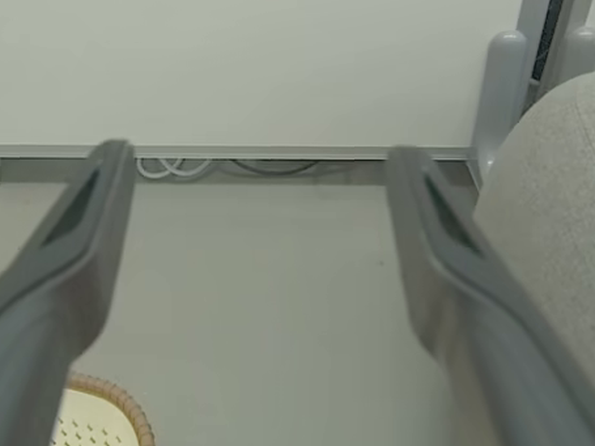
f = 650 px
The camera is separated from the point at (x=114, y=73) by 72.4 cm.
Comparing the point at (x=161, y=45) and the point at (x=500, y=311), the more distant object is the point at (x=161, y=45).
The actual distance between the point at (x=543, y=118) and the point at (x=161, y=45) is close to 43.1 cm.
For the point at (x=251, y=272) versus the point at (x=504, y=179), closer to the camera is the point at (x=504, y=179).
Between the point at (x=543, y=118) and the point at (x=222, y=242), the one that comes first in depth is the point at (x=543, y=118).
